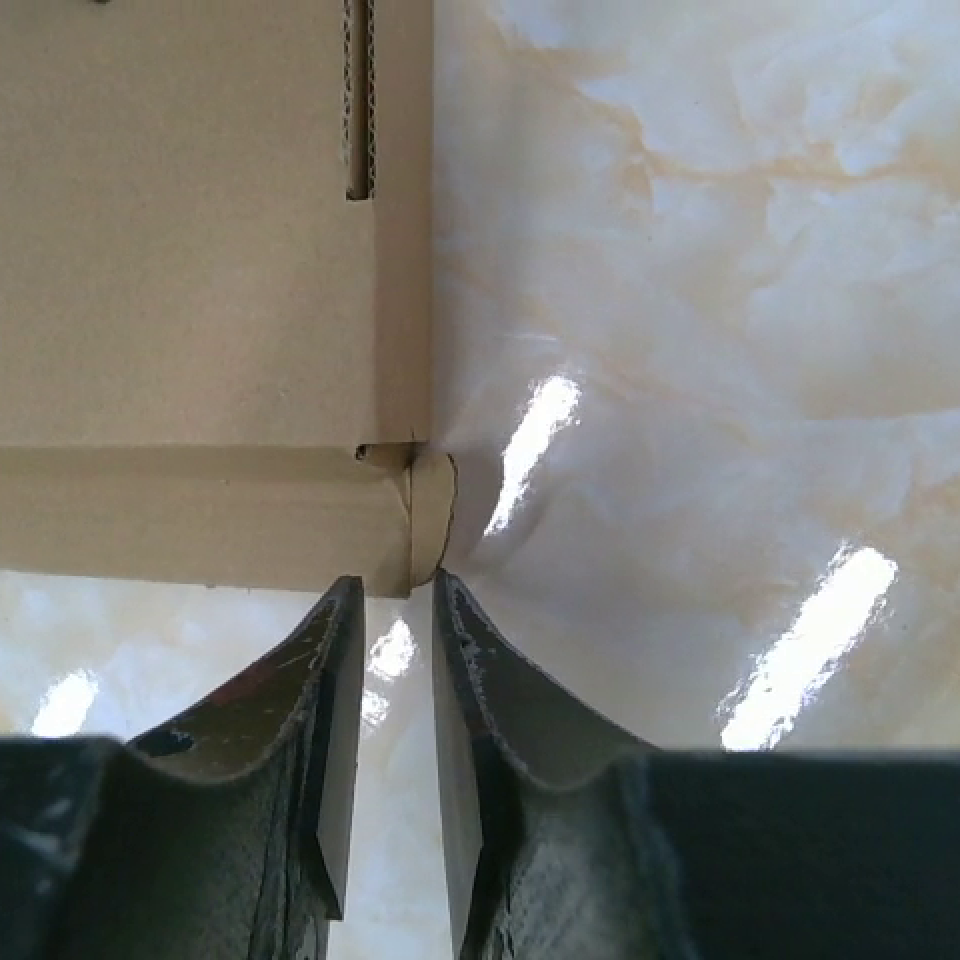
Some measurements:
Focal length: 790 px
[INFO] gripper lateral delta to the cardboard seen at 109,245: 52 mm left.
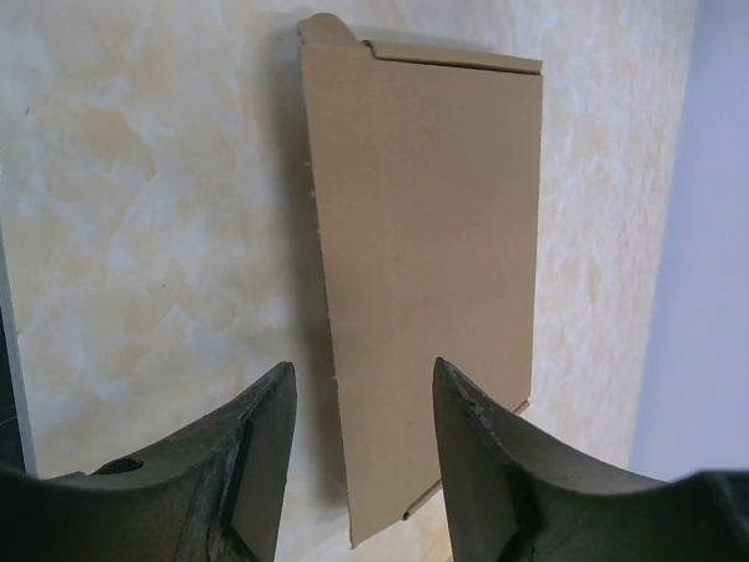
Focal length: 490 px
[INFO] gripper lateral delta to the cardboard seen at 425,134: 23 mm right.
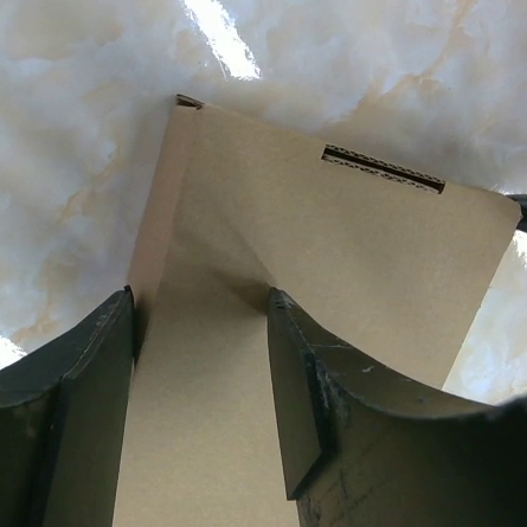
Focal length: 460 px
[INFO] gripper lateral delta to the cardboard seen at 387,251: 62 mm right.
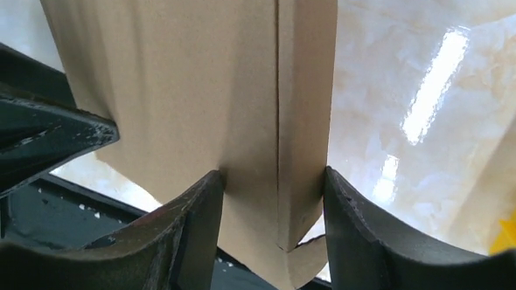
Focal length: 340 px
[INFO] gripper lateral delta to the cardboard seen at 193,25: 30 mm left.
